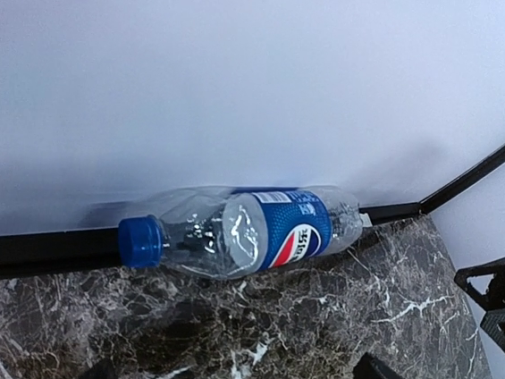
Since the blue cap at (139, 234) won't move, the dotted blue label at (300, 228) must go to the left in the image to meet it.
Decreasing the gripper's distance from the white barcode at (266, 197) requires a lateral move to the right.
